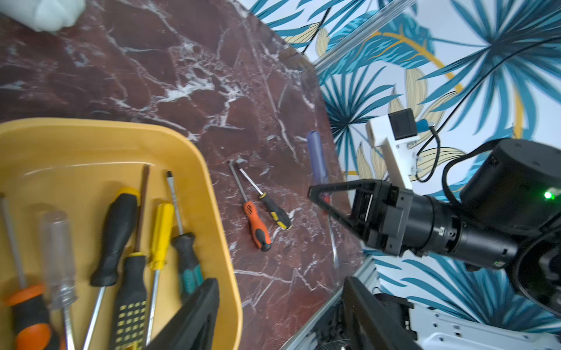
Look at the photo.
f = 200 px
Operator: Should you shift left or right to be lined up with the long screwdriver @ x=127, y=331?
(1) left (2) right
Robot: (1)
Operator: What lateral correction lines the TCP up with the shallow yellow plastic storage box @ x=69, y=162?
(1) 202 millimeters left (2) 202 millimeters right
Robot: (1)
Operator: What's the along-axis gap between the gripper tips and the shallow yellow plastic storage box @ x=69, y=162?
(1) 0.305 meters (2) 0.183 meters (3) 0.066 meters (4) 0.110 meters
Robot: (4)
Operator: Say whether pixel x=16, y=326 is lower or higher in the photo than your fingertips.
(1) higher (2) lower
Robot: (2)
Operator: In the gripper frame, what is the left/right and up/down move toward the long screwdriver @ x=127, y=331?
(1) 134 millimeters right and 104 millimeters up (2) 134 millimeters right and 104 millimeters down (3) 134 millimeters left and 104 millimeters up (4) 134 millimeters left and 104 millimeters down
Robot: (4)
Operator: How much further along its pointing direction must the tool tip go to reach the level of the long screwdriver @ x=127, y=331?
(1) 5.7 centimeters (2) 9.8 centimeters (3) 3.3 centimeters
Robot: (3)
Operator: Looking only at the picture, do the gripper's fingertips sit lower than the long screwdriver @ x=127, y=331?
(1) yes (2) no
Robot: (2)
